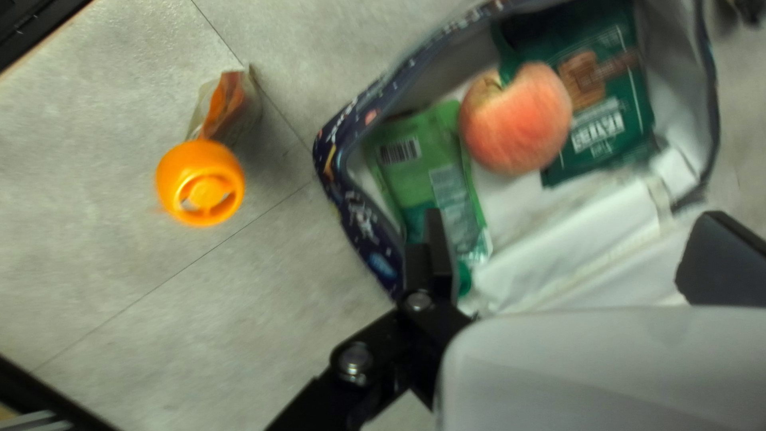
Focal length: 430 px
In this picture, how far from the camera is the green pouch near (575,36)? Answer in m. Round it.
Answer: About 0.29 m
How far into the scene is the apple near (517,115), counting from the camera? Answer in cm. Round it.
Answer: About 26 cm
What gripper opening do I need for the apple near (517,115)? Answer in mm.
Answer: About 72 mm
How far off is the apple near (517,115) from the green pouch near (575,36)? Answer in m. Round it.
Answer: About 0.08 m
